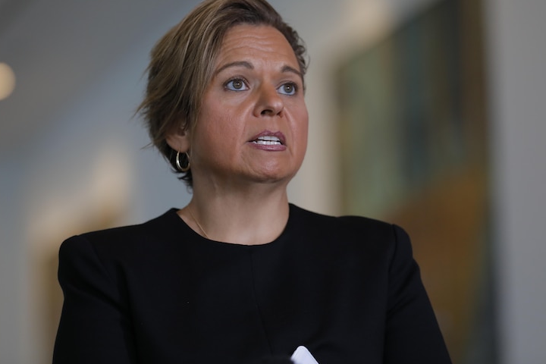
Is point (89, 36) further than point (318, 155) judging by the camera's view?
Yes

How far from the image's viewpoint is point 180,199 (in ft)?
63.4

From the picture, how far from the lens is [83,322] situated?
3899 mm

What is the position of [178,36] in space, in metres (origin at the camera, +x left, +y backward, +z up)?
(0.24, -4.44, 0.37)

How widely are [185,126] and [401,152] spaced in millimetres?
8322

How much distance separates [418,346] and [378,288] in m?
0.17

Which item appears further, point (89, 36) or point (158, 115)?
point (89, 36)

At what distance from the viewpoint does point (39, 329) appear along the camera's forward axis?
26.5m

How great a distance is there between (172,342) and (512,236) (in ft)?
22.3

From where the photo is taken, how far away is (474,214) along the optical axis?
36.3 ft

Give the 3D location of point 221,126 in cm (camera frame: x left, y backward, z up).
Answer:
(12, -424, 13)

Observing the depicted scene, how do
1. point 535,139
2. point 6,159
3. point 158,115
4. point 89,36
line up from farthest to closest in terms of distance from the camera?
point 6,159
point 89,36
point 535,139
point 158,115

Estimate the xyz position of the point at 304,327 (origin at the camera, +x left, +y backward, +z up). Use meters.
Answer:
(-0.07, -3.91, -0.32)

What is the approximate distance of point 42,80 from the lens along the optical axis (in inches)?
906

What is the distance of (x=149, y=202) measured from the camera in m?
20.7

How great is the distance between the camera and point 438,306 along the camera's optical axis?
11.4 m

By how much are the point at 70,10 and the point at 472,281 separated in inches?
368

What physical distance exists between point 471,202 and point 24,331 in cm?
1730

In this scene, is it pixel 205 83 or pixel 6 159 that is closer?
pixel 205 83

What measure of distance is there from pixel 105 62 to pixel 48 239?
4.31 metres

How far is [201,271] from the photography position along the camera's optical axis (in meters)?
4.11

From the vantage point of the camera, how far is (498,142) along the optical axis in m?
10.8

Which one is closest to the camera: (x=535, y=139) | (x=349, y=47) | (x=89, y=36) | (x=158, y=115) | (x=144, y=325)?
(x=144, y=325)
